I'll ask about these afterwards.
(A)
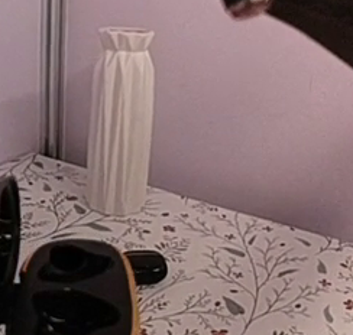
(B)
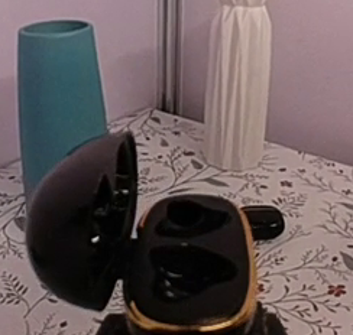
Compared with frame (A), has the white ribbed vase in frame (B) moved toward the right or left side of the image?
right

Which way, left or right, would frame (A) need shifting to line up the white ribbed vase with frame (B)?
right

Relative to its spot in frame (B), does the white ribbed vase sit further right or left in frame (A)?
left

